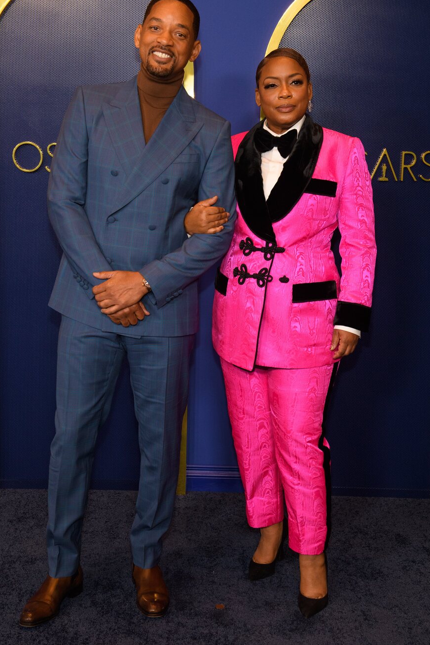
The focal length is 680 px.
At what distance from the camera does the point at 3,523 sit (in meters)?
2.65

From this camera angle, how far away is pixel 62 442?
2047 millimetres

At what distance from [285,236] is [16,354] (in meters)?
1.39

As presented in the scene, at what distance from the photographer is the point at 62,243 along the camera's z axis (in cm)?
201

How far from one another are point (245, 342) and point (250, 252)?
289mm

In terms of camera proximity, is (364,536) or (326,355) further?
(364,536)

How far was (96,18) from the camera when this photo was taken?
2.68 metres

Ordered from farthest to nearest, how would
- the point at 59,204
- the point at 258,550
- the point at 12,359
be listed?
the point at 12,359
the point at 258,550
the point at 59,204

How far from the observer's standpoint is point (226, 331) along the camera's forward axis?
87.9 inches

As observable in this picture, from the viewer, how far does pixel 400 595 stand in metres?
2.26

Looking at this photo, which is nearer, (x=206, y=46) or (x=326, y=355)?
(x=326, y=355)

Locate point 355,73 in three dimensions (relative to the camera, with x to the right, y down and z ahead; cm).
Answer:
(56, -100, 272)

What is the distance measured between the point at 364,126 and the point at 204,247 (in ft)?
3.73

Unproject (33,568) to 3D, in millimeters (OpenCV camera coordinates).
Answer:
(-624, 847, 2332)

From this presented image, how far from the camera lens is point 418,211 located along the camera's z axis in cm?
282

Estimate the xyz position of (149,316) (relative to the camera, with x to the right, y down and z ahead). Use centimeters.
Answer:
(-20, -2, 204)

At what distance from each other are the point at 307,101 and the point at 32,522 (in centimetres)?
187

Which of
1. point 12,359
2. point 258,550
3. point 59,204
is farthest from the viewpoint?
point 12,359

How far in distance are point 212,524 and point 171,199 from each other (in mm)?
1384

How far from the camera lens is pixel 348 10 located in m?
2.68

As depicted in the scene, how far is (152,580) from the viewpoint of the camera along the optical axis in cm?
217

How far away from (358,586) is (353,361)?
0.96 metres

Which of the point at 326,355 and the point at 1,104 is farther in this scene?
the point at 1,104
